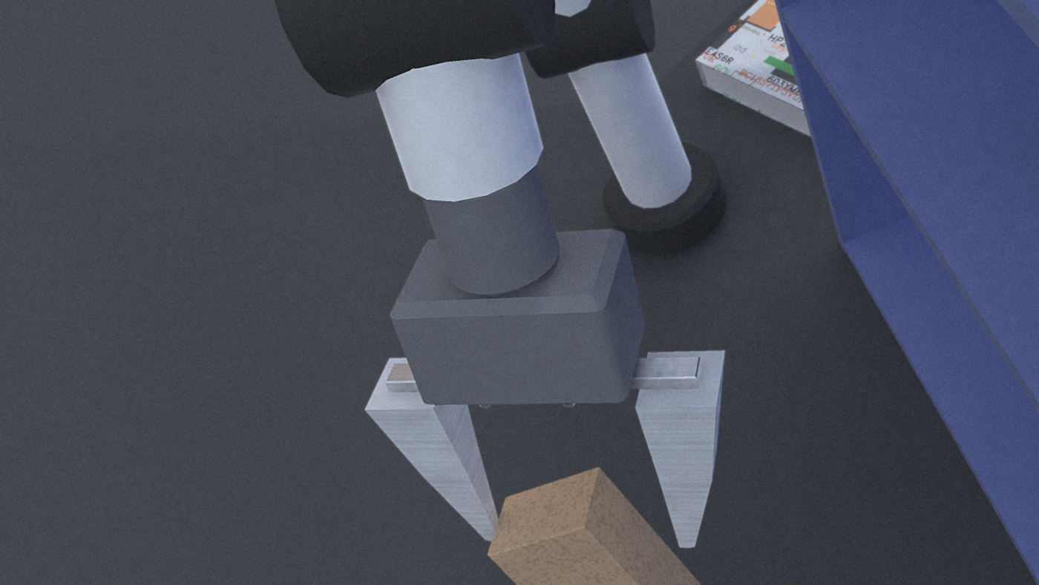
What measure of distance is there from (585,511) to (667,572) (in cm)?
6.1

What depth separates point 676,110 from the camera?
35.63 inches

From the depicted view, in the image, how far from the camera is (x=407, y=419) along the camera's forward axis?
477 mm

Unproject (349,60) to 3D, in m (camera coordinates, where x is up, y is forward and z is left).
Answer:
(0.070, 0.355, 0.052)

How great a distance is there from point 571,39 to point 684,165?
0.15 meters

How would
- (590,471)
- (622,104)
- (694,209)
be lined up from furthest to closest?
(694,209)
(622,104)
(590,471)

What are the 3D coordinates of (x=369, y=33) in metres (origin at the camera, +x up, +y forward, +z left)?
(0.077, 0.347, 0.044)

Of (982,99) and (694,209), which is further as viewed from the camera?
(694,209)

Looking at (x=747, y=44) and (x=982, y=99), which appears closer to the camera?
(x=982, y=99)

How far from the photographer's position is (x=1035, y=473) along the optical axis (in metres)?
0.63

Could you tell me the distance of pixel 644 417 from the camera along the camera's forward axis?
17.47 inches

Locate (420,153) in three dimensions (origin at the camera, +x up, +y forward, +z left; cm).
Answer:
(4.5, 38.1, 3.2)

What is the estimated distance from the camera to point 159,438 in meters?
0.91

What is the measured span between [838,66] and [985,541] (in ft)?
0.88

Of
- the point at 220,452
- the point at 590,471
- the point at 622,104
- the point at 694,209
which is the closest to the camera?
the point at 590,471

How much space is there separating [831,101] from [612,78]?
0.432 feet

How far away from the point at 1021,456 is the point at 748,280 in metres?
0.21

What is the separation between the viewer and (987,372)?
67.3 centimetres

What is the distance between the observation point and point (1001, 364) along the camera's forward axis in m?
0.67

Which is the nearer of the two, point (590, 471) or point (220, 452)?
point (590, 471)

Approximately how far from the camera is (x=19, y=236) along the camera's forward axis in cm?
114.0

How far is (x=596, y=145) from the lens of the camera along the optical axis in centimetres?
91.5

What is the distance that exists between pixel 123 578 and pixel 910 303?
571 mm
